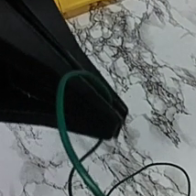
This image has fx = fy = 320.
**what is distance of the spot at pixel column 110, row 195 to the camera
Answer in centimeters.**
42.6 cm.

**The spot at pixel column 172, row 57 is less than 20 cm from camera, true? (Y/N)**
N.

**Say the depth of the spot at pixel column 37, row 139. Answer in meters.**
0.481 m.

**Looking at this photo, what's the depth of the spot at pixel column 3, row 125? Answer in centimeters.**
50.0 cm.

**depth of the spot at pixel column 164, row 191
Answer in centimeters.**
41.8 cm.

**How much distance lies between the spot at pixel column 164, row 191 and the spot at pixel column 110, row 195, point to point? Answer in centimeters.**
7.5 cm.

